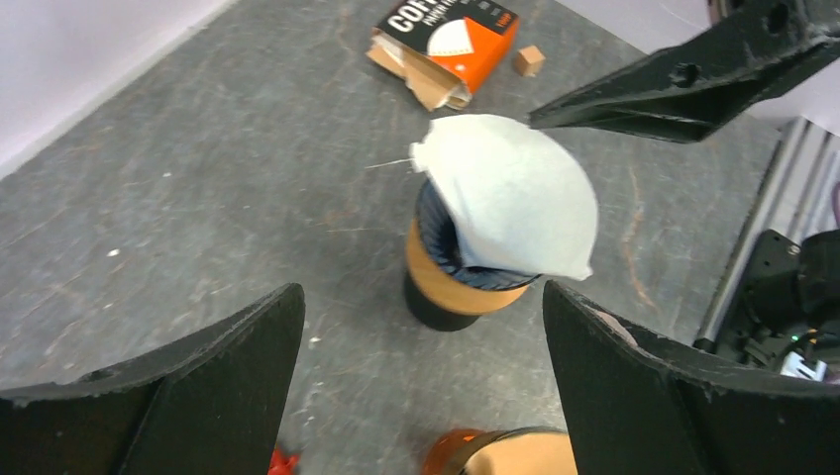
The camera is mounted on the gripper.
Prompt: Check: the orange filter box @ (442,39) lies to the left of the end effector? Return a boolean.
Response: False

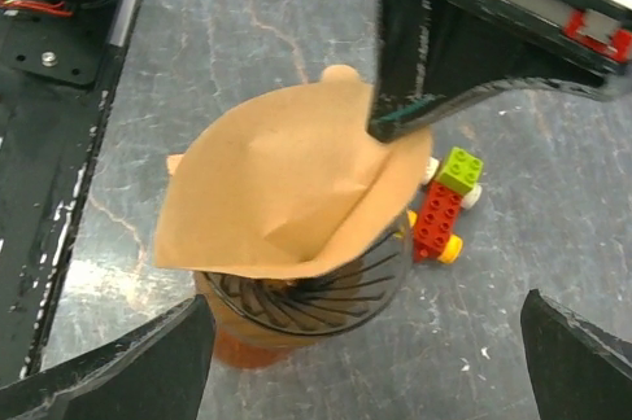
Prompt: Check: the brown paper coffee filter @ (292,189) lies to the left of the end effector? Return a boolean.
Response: True

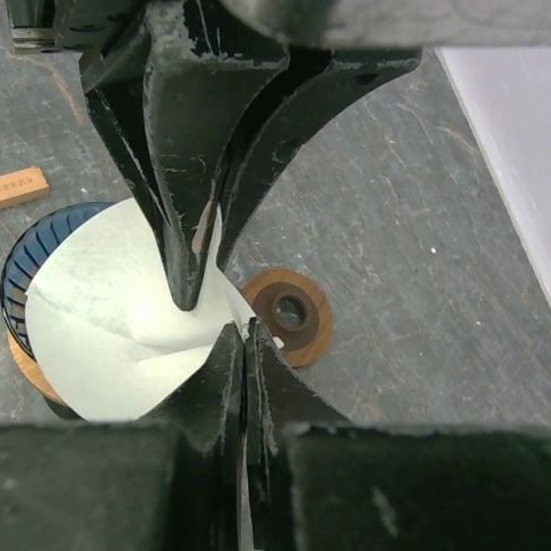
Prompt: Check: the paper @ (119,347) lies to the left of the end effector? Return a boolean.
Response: True

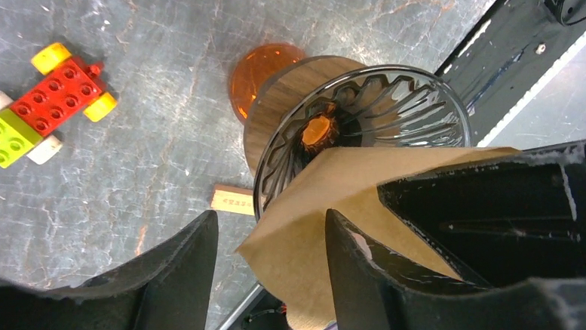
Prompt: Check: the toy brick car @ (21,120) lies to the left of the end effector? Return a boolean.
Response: True

